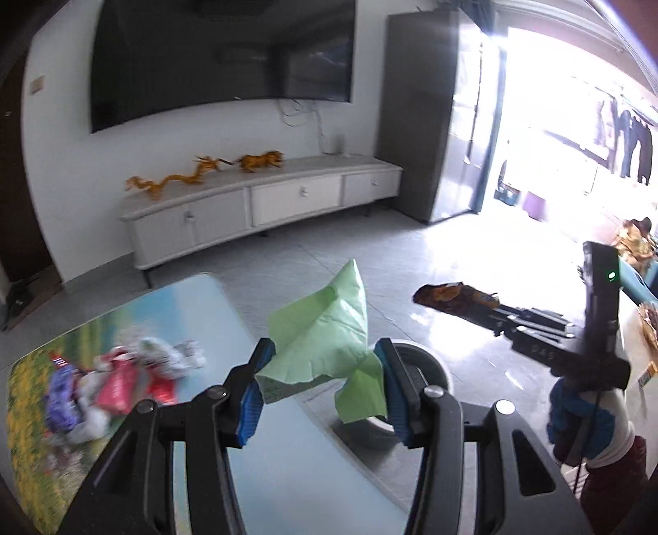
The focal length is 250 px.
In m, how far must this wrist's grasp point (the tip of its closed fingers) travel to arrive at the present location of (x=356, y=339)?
0.03

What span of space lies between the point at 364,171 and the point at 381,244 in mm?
492

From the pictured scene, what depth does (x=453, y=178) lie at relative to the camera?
5.461 ft

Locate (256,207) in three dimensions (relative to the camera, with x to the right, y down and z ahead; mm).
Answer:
(-355, -358, 1236)

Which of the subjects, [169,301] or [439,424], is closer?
[439,424]

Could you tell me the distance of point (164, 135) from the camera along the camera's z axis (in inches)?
36.39

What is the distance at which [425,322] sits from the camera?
3.341 ft

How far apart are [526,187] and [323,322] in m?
4.03

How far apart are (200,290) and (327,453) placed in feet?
1.11

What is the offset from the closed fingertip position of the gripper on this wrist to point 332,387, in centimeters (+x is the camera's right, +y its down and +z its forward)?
(2.2, 32.0, 63.5)

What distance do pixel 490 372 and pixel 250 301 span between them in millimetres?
1057

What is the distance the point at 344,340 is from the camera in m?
0.10

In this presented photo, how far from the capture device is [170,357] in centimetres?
25.5

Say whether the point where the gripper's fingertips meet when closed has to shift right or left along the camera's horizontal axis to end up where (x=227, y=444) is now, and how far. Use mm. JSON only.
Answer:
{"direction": "left", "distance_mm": 31}

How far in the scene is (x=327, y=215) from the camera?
5.917 feet

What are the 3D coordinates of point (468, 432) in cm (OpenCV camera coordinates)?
(4.8, 5.2, 6.3)

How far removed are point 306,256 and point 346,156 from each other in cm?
87.3

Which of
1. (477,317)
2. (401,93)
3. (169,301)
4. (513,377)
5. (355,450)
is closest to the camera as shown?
(477,317)

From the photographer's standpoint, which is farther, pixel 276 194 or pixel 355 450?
pixel 276 194

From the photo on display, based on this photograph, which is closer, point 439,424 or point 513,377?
point 439,424

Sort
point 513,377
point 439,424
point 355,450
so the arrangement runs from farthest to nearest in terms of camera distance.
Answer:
point 513,377 → point 355,450 → point 439,424

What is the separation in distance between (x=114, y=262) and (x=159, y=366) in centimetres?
132.6

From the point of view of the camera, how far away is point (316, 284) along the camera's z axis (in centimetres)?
118.0

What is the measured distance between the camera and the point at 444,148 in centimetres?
141.8

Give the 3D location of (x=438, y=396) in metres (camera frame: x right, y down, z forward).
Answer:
(0.039, 0.041, 0.074)

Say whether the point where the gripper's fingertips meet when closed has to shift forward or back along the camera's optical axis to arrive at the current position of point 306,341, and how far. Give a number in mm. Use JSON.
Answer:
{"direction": "back", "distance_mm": 30}

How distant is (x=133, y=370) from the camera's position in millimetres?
252
